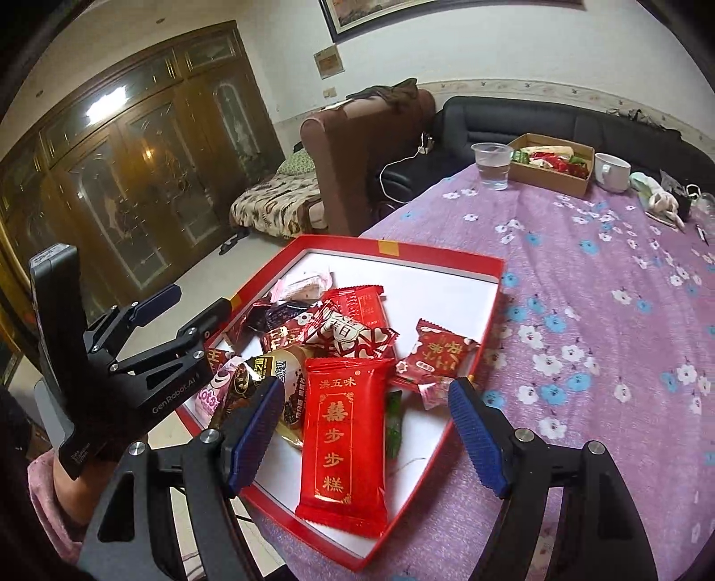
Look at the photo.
1. The spot at pixel 288,90 vs the spot at pixel 492,199, which is nearer the lens?
spot at pixel 492,199
2. Depth of the spot at pixel 211,394 from the viewer? [mm]
200
3. What distance separates the spot at pixel 406,374 from the camera? [mm]
167
4. Which is farther away in this picture, the spot at pixel 524,187 or the spot at pixel 299,316?
spot at pixel 524,187
5. Depth of the spot at pixel 557,442 from the viewer? [mm]
136
6. Please compute the straight-line distance between the spot at pixel 524,187 and the spot at pixel 288,90. [mm]
2906
